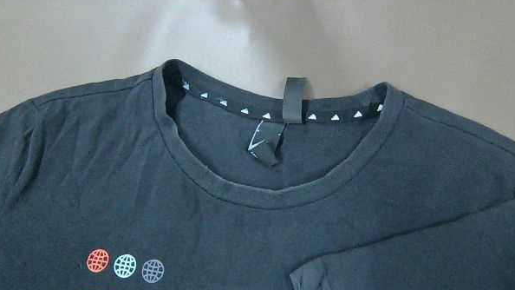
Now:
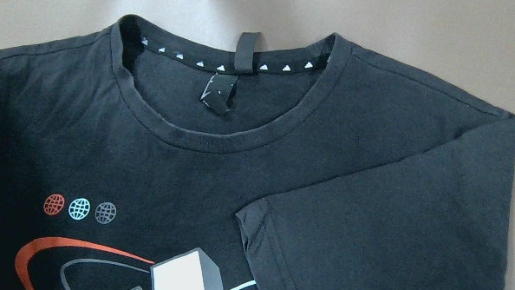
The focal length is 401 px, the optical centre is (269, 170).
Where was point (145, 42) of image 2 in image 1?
[186, 87]
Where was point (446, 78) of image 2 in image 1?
[501, 131]
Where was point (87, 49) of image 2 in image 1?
[126, 94]
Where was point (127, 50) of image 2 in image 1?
[168, 96]
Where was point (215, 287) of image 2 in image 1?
out of view
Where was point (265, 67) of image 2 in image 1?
[314, 116]
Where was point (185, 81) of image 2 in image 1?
[229, 129]
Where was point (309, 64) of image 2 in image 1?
[359, 114]
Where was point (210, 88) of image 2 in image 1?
[257, 139]
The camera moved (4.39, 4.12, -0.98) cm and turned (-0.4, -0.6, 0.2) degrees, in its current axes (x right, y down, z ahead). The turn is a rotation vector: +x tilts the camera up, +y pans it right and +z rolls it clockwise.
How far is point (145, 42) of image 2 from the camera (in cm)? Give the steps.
Same point in image 1: (186, 87)
Lens distortion: small
Without the rotation = (186, 87) rotated by (0.4, 0.6, -0.2) degrees = (190, 85)
Disparity in x = 190 - 145 = 45 px
Pixels from centre = 190 - 269 = -79 px
Depth = (focal length · move right - pixels from centre · move ahead) / disparity = (401 · 4.39 - (-79) · (-0.98)) / 45 = (1760.39 - 77.42) / 45 = 1682.97 / 45 = 37.4 cm
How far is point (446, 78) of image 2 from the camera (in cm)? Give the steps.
Same point in image 1: (501, 131)
Lens distortion: small
Without the rotation = (501, 131) rotated by (0.4, 0.6, -0.2) degrees = (507, 127)
Disparity in x = 507 - 446 = 61 px
Pixels from centre = 507 - 269 = 238 px
Depth = (focal length · move right - pixels from centre · move ahead) / disparity = (401 · 4.39 - 238 · (-0.98)) / 61 = (1760.39 - (-233.24)) / 61 = 1993.63 / 61 = 32.7 cm
